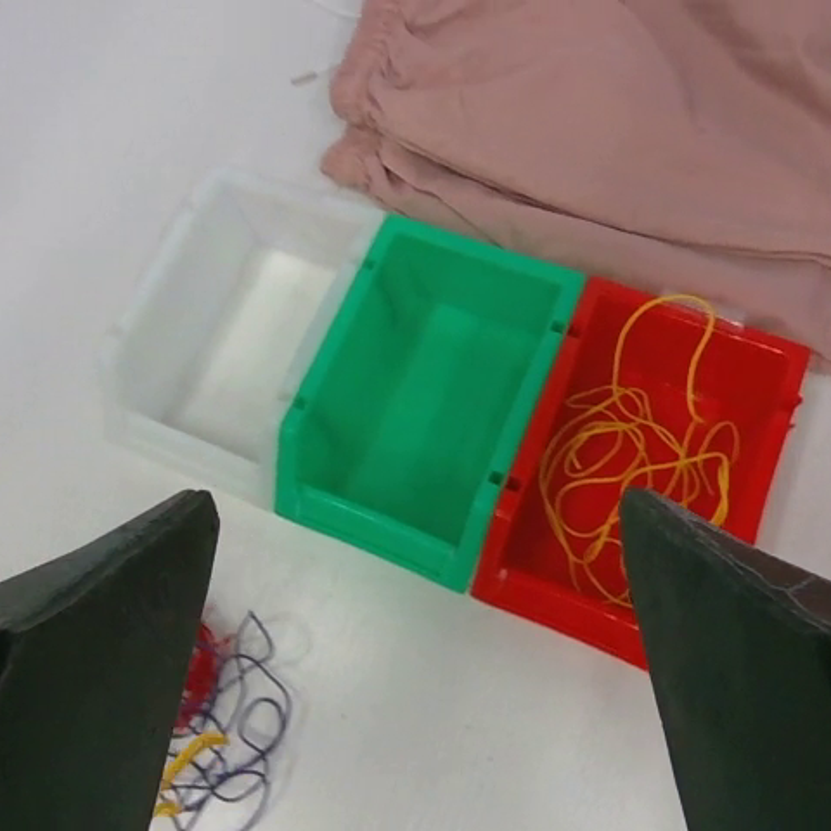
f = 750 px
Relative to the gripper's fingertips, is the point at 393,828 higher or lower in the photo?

The point at 393,828 is lower in the photo.

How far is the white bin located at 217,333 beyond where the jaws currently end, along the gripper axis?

About 284mm.

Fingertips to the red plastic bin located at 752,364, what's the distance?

Close to 306mm.

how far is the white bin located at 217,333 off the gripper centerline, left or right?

Maybe 136mm to the left.

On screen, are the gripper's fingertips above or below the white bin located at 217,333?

The gripper's fingertips appear below the white bin located at 217,333 in the image.

